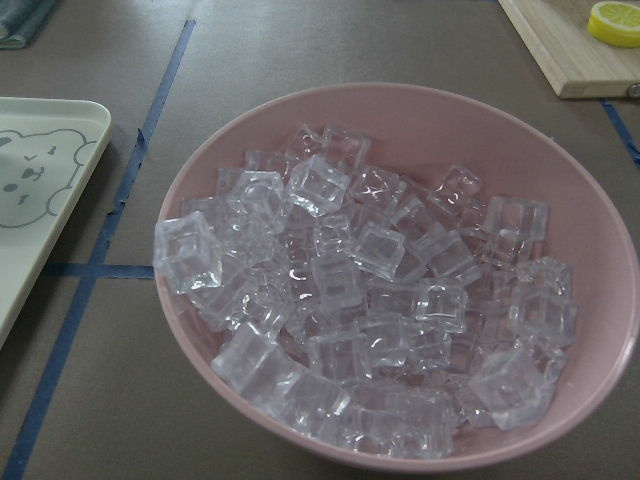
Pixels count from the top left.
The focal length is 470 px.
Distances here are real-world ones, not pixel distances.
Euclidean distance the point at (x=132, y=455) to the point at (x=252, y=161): 0.160 m
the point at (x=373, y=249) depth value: 0.235 m
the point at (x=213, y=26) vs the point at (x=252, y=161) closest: The point at (x=252, y=161)
